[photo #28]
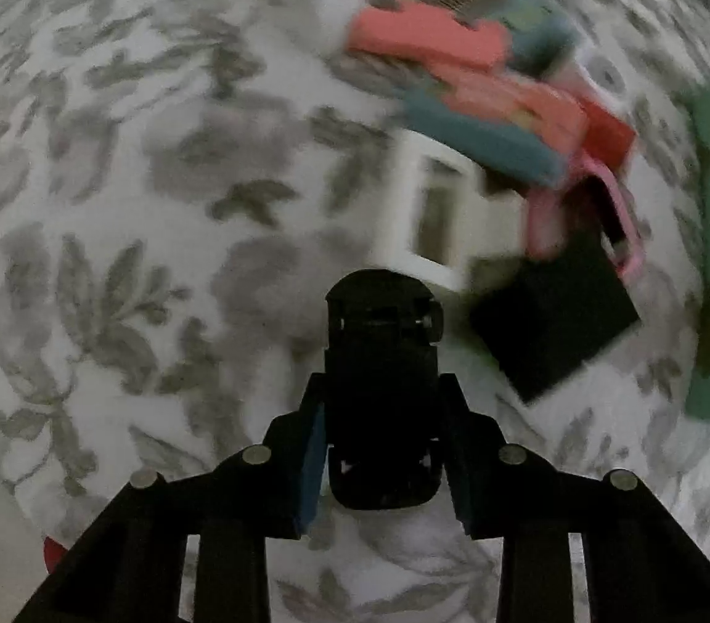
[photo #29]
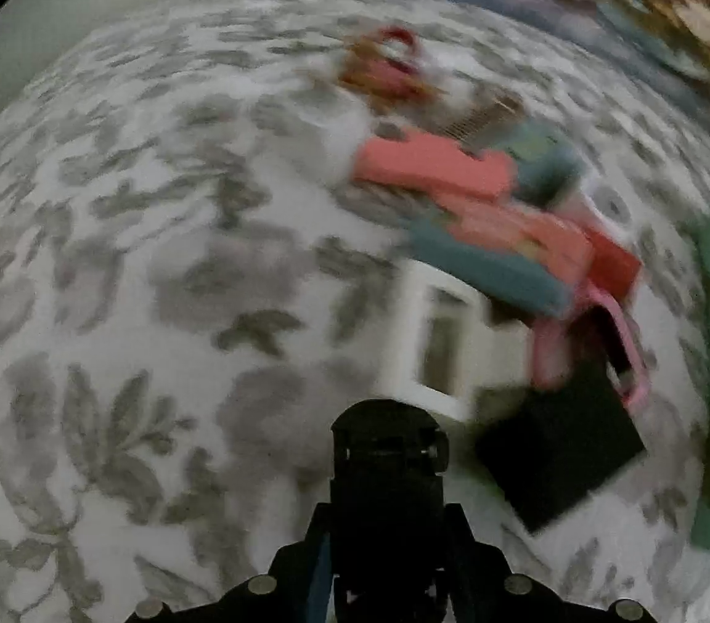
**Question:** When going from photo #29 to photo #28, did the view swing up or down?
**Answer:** Down.

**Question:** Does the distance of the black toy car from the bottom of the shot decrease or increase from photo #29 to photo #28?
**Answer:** Increase.

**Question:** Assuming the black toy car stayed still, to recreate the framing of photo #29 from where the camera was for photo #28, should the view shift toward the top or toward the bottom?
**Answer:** Toward the top.

